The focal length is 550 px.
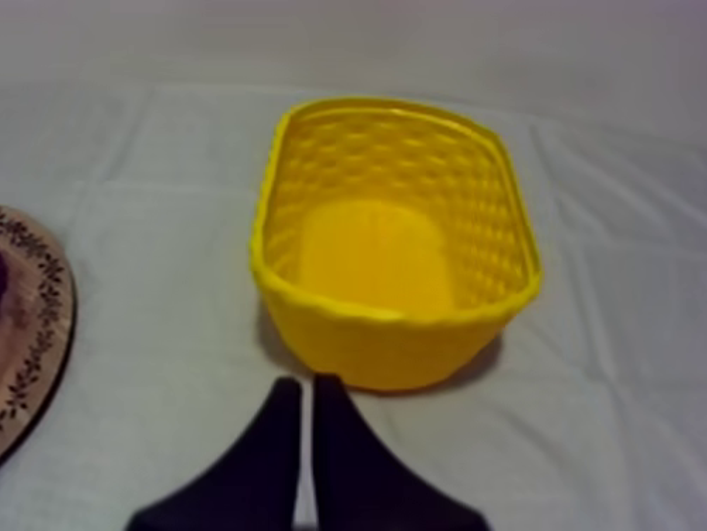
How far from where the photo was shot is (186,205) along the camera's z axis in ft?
1.58

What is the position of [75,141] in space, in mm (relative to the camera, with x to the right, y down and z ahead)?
(-301, -135, 531)

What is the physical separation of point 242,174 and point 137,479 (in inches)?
11.95

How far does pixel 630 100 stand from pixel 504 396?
47.3 centimetres

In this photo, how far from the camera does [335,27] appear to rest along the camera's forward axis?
585 mm

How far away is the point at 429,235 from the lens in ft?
1.58

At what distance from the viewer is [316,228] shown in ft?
1.55

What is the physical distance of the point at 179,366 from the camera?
0.38m

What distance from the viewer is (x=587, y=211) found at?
1.759ft

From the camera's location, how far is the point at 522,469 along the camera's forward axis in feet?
1.15

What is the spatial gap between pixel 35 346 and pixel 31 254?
97 mm

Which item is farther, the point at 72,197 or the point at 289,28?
the point at 289,28

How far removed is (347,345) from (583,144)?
45.3 centimetres

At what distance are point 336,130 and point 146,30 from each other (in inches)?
12.42

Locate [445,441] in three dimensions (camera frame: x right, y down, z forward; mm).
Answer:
(64, 120, 360)

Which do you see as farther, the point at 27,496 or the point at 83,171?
the point at 83,171

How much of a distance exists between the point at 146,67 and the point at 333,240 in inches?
14.03

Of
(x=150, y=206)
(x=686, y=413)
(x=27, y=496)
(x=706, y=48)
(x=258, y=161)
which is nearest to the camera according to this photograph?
(x=27, y=496)

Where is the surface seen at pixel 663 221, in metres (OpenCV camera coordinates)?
(0.349, -0.050, 0.544)

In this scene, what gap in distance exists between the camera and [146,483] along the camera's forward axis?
316 mm

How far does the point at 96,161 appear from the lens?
511 millimetres

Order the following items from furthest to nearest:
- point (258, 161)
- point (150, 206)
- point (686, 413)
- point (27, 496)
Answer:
1. point (258, 161)
2. point (150, 206)
3. point (686, 413)
4. point (27, 496)

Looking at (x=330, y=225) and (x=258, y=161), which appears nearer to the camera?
(x=330, y=225)
